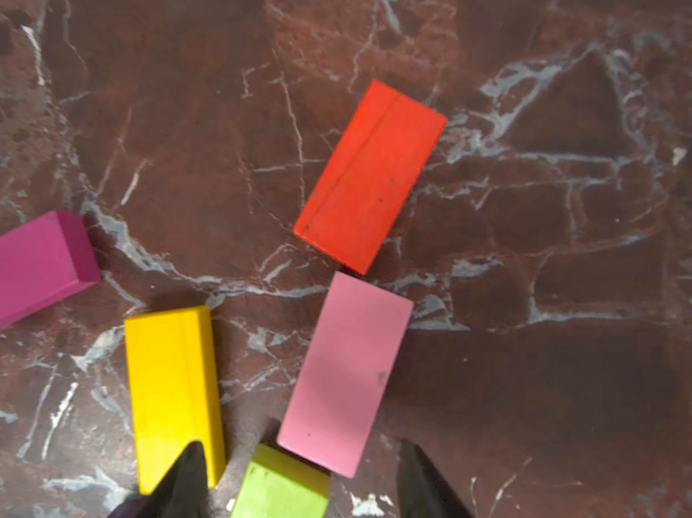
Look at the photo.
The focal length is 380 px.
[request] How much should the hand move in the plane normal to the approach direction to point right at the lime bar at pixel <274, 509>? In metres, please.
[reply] It's 0.009 metres to the left and 0.048 metres down.
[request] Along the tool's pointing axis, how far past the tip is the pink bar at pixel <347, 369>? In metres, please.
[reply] That'd be 0.036 metres.
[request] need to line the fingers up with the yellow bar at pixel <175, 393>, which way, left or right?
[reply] It's left for the yellow bar at pixel <175, 393>.
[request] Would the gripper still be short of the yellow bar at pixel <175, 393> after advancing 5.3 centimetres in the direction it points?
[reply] no
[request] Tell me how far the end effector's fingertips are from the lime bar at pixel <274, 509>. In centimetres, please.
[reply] roughly 5.1 centimetres
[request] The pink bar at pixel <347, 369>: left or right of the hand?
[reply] Right!
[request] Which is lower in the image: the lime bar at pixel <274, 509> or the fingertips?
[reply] The lime bar at pixel <274, 509> is lower in the image.
